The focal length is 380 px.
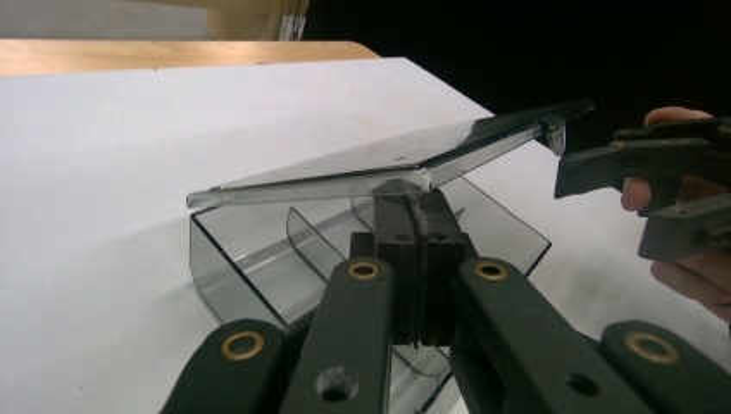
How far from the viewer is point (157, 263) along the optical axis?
19.1 centimetres

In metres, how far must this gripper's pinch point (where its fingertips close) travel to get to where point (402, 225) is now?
0.021

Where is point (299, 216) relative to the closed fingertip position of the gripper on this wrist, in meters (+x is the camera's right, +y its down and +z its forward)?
(-0.049, 0.004, 0.108)

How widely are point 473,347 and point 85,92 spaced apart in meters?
0.324

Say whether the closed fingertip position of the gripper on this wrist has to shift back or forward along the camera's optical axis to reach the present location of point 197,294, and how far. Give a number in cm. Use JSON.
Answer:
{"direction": "forward", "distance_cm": 7.5}

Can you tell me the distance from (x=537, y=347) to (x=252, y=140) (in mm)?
281

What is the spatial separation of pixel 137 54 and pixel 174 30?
1.758 meters

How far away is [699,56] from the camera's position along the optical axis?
713 mm

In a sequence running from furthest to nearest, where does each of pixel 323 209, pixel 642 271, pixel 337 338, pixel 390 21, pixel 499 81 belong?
pixel 390 21 → pixel 499 81 → pixel 642 271 → pixel 323 209 → pixel 337 338

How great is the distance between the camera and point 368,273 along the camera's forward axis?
75 mm

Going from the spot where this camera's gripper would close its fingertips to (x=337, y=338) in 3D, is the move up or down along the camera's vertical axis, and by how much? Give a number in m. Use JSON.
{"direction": "down", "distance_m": 0.018}

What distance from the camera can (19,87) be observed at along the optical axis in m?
0.255

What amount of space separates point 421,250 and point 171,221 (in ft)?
0.590

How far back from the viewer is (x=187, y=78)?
1.106 feet

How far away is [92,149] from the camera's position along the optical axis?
0.770 ft

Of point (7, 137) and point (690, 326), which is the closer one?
point (7, 137)

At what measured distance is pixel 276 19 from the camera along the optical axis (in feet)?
5.695

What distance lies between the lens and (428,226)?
0.087m

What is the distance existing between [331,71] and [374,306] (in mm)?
444

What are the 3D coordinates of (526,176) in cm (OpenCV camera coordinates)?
(18.3, -3.4, 42.3)

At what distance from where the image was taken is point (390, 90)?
0.480 metres

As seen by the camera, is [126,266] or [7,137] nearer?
[126,266]

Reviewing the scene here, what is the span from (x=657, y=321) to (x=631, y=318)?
2.7cm

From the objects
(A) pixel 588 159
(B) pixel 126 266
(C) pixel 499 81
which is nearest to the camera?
(B) pixel 126 266

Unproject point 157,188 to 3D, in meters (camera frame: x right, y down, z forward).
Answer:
(-0.127, -0.011, 0.228)

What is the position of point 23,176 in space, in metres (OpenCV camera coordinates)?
(-0.187, -0.017, 0.203)
